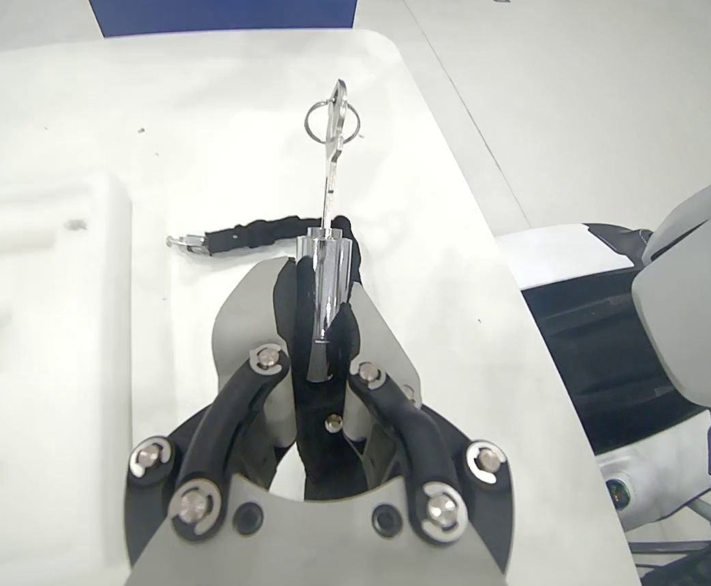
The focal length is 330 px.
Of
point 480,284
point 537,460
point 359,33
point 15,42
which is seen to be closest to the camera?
point 537,460

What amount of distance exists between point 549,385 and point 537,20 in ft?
8.378

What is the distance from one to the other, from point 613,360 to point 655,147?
162.4 cm

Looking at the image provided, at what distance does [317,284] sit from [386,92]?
0.430m

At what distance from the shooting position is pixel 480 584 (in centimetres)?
5.1

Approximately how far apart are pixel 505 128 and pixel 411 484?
1.715m

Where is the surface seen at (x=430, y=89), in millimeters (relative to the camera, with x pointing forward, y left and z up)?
(1477, -339, 921)

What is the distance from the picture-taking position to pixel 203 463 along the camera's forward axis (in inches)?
2.43

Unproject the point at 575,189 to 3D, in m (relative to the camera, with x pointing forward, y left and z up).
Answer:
(1.392, -0.903, 0.426)

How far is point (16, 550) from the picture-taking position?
15.7 cm

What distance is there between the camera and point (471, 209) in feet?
1.232

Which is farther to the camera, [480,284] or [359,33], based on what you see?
[359,33]

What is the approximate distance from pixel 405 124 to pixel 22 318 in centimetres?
44.5

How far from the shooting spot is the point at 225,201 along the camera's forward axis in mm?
319

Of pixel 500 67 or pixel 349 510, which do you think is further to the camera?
pixel 500 67

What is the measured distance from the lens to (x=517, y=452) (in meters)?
0.274

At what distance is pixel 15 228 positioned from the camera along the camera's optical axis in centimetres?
23.7

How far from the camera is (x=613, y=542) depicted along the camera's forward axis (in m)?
0.259

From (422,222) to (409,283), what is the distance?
76mm

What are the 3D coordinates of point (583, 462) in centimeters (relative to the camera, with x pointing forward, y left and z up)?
(28.1, -19.1, -14.2)

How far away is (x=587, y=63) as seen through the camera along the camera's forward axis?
1835 millimetres

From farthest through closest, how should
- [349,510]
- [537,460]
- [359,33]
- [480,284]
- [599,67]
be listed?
1. [599,67]
2. [359,33]
3. [480,284]
4. [537,460]
5. [349,510]
